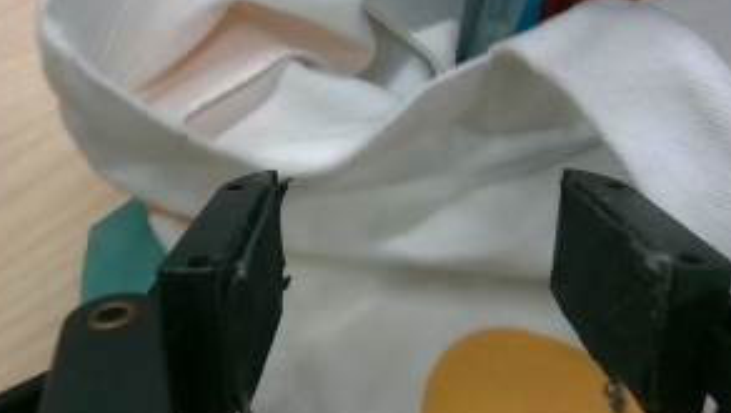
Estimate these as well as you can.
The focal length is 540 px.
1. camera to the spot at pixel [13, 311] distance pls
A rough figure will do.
about 0.16 m
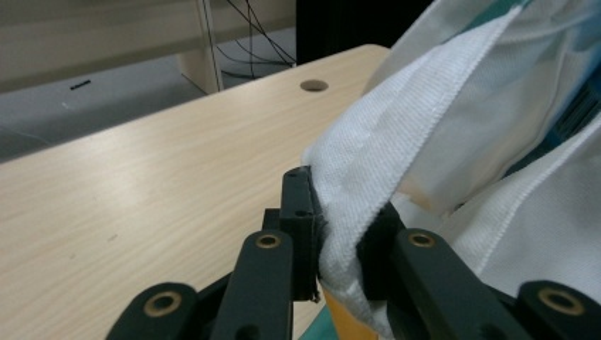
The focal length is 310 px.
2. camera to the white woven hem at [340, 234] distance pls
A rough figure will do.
about 0.08 m
